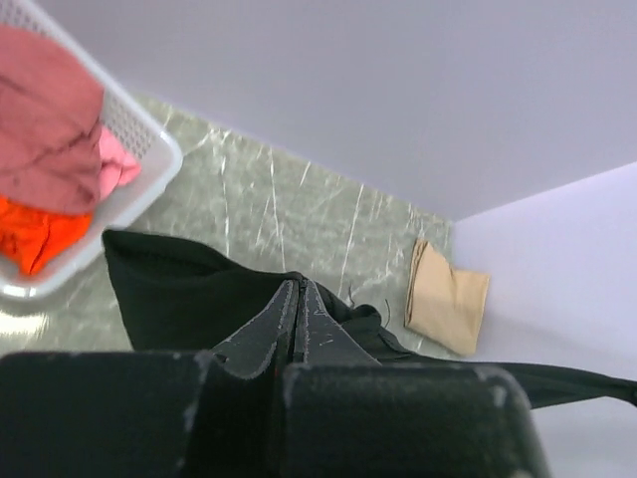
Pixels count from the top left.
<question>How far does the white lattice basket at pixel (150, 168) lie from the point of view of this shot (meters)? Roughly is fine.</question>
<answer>Roughly 0.53 m</answer>
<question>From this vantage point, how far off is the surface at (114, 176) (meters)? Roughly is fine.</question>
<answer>Roughly 0.53 m</answer>
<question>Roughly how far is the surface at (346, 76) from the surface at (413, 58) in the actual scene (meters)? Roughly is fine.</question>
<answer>Roughly 0.10 m</answer>
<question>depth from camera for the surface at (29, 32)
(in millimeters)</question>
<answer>Roughly 455 mm</answer>
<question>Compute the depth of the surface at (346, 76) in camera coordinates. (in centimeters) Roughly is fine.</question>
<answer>Roughly 59 cm</answer>
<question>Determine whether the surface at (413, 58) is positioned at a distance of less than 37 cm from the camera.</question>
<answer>Nope</answer>
